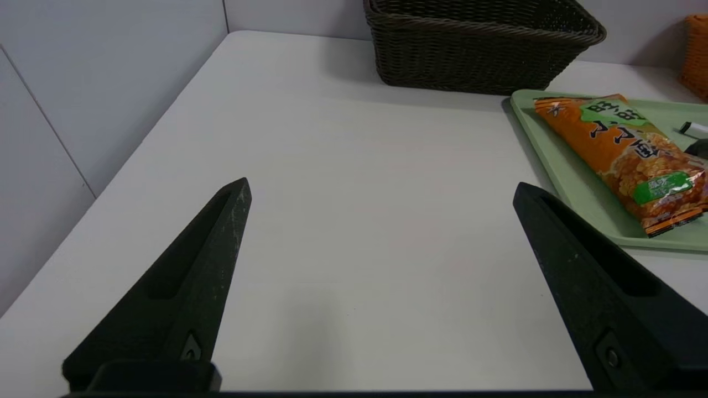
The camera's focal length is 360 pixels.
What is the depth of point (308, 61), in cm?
53.9
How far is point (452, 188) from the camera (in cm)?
35.0
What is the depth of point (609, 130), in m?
0.362
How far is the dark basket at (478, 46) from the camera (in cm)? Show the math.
Real size ≈ 25.2 cm
Edge pixels: (375, 47), (587, 47)
Apparent size = 587 − 375 = 212 px
Distance from the camera = focal length × real size ÷ apparent size = 360 × 25.2 ÷ 212 = 42.8 cm
